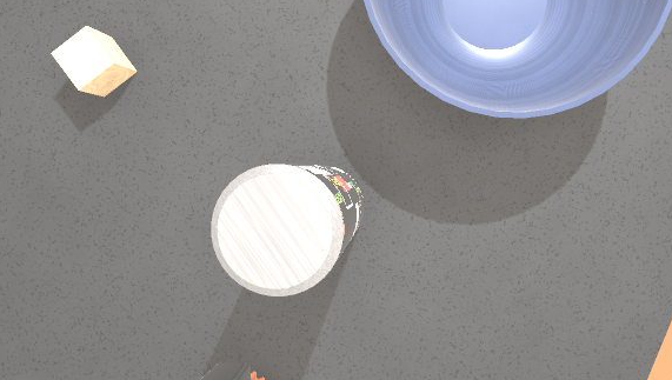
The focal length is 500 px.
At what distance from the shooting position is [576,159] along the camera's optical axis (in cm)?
30.9

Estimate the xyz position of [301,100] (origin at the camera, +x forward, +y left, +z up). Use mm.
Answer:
(329, 21, 58)

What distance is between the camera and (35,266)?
35.6 cm

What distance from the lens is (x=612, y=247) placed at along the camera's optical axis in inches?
12.16

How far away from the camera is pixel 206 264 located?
0.342 metres

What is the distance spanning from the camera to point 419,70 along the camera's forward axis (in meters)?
0.283

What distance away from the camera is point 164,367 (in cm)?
34.8

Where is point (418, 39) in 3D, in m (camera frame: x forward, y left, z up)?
(0.302, -0.051, 0.092)

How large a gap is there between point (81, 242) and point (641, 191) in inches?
14.56

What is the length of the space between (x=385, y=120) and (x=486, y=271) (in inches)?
4.67

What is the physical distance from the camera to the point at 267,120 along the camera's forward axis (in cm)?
33.3

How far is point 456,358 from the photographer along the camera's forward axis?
1.064 ft
